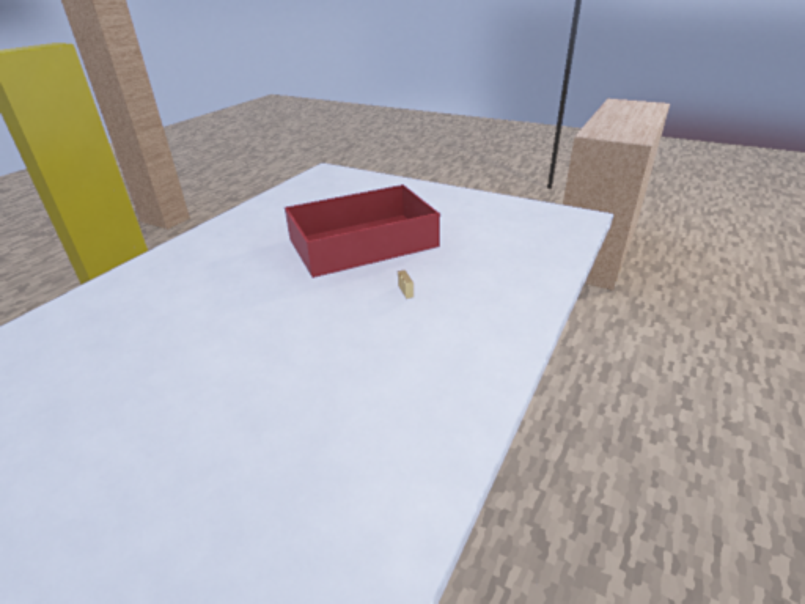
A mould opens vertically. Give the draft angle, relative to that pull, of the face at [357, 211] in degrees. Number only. 0
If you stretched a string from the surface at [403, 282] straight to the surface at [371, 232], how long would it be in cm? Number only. 15.4
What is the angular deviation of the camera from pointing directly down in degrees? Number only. 55
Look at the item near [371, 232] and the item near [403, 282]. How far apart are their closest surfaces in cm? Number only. 10.9
